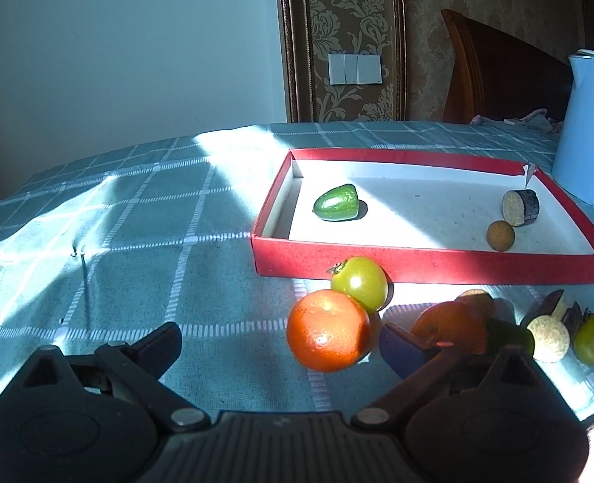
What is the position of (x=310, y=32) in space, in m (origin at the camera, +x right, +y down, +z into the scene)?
(0.042, -0.539, 0.689)

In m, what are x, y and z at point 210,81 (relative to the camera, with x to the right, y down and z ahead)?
(-0.214, -0.410, 0.714)

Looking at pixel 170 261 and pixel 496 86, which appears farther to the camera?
pixel 496 86

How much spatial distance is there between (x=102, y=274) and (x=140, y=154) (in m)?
0.364

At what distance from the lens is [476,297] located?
0.556 feet

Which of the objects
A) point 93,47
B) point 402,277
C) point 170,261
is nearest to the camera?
point 402,277

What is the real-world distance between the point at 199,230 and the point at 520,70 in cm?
149.3

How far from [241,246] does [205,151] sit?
28.8 cm

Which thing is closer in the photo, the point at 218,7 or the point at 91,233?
the point at 91,233

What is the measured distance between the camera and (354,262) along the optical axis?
0.185 m

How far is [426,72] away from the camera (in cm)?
93.7

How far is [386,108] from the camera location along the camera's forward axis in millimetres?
890

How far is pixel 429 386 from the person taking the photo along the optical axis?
0.072 m

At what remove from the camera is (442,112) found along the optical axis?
3.421 feet

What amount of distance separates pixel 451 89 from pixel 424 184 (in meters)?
0.892

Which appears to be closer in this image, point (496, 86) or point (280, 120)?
point (280, 120)

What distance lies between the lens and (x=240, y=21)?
65.1 centimetres

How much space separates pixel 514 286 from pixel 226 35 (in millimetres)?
796

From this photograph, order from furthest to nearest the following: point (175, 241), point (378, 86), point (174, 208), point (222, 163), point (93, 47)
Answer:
point (378, 86) → point (93, 47) → point (222, 163) → point (174, 208) → point (175, 241)

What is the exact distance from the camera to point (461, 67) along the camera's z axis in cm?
87.3

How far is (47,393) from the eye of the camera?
5.2cm

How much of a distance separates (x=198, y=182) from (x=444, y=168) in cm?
30.1

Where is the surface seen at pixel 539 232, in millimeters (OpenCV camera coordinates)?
(249, -10, 254)
